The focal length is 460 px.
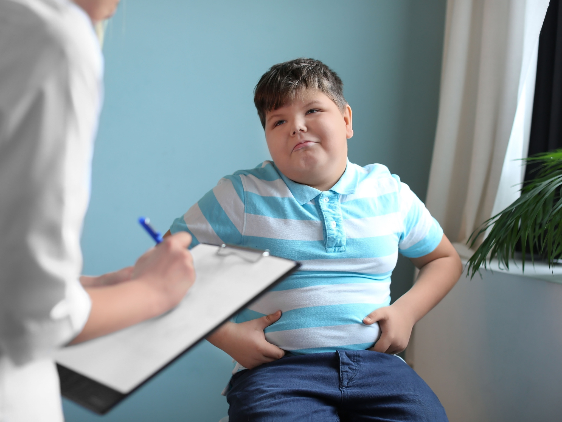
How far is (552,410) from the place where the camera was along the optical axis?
108cm

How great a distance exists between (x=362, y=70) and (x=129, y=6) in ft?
2.77

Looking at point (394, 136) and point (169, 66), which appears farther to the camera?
point (394, 136)

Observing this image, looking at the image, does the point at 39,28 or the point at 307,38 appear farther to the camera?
the point at 307,38

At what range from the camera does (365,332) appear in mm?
910

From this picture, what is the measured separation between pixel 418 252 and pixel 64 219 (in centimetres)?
91

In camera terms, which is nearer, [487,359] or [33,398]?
[33,398]

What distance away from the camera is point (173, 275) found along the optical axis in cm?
45

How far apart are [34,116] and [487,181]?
1455mm

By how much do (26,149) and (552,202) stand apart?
1.07 m

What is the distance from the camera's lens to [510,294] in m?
1.22

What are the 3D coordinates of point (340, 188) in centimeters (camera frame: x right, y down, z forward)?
(13, -5, 102)

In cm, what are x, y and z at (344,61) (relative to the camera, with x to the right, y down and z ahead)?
(23, -55, 169)

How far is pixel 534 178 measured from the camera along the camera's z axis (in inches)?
57.5

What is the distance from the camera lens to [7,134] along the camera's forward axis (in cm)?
32

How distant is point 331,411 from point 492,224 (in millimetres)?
858

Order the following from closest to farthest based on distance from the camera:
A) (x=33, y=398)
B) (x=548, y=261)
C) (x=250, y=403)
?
(x=33, y=398)
(x=250, y=403)
(x=548, y=261)

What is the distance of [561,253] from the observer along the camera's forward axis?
4.02ft

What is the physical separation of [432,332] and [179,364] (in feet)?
2.80

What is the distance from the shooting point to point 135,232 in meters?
1.47

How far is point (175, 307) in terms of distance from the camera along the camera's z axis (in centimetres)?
49

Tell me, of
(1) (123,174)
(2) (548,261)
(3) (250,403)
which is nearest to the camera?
(3) (250,403)

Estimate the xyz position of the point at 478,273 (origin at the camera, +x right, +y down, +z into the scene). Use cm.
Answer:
(54, 17, 127)
